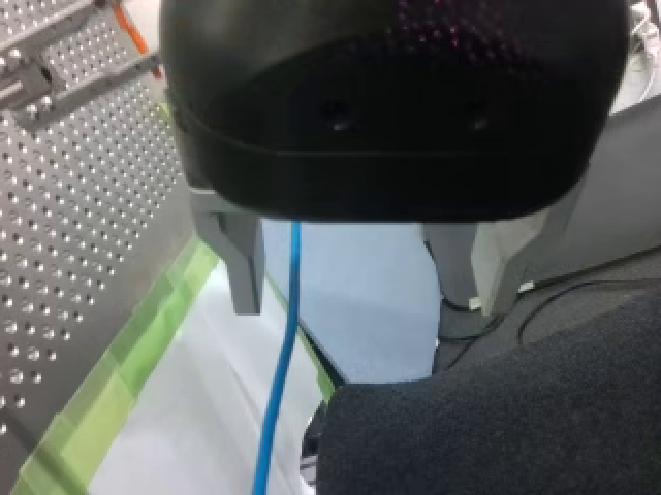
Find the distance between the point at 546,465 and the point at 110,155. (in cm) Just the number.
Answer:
51.2
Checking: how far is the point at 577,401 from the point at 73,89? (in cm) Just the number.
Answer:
61.0
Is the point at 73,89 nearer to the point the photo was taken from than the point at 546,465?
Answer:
yes
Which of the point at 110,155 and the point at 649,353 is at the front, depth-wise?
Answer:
point at 110,155
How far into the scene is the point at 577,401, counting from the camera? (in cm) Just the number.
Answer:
67.2
